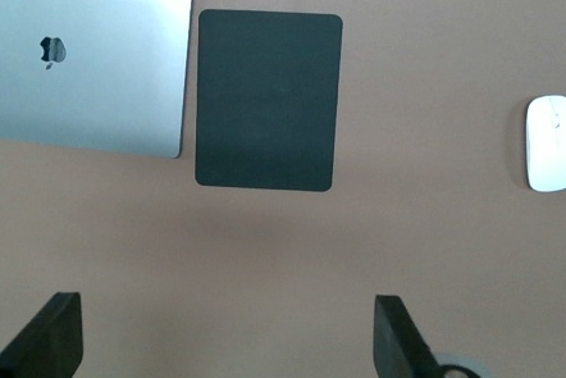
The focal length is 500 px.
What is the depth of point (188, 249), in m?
0.608
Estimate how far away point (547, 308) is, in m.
0.607
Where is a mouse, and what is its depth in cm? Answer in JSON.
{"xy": [553, 119], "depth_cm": 55.3}
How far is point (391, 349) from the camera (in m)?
0.128
